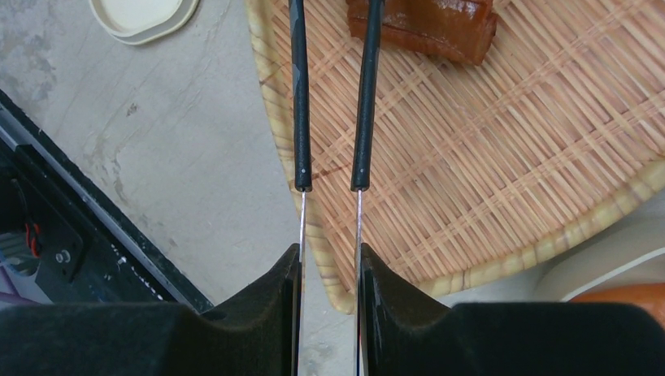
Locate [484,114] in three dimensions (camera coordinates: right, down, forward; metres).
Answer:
(0.079, -0.038, 0.183)

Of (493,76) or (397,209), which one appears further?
(397,209)

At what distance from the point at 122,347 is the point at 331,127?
18.2 cm

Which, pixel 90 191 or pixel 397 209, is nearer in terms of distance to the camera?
pixel 397 209

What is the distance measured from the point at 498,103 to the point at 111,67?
0.965 feet

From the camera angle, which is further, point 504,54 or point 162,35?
point 162,35

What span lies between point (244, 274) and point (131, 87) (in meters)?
0.177

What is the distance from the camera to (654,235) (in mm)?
147

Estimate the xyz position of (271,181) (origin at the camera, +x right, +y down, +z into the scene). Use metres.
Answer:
(-0.043, -0.005, 0.252)

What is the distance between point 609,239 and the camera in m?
0.166

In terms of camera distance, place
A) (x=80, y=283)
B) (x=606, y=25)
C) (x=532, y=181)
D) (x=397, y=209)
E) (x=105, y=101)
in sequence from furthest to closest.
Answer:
(x=80, y=283), (x=105, y=101), (x=397, y=209), (x=532, y=181), (x=606, y=25)

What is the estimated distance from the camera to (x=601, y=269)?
14.8cm

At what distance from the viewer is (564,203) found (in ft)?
0.548

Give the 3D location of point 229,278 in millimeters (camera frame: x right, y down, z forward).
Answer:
(-84, 74, 286)

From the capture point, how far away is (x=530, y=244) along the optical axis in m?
0.173

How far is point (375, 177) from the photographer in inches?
8.15

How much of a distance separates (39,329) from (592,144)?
195 millimetres

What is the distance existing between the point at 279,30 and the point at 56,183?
30.4 cm

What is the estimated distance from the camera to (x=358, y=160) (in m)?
0.119

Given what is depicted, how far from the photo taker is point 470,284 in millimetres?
182

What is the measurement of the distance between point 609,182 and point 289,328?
155 mm

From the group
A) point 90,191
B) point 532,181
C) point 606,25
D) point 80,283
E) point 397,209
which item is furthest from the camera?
point 80,283

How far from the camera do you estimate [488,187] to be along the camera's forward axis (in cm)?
18.6
